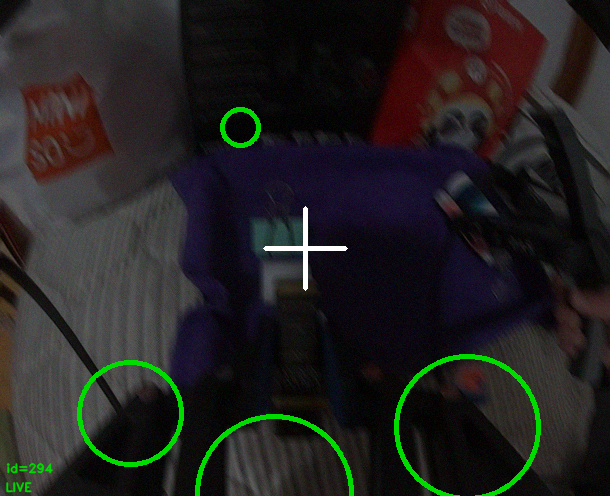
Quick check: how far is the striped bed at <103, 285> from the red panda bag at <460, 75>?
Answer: 42.0 centimeters
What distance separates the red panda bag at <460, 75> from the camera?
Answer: 20.5 centimeters
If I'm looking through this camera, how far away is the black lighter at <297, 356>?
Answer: 10.6 centimeters
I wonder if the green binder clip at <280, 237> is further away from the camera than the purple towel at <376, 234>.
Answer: No
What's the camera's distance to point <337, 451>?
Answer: 12.9 centimeters
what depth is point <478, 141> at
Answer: 29.5 centimeters
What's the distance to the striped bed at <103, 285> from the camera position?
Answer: 16.9 centimeters
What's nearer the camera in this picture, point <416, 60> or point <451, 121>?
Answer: Point <416, 60>
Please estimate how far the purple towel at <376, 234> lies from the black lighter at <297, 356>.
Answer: 14.8 centimeters
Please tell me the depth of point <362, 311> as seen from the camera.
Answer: 18.3 centimeters
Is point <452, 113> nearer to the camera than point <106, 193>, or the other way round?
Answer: Point <106, 193>
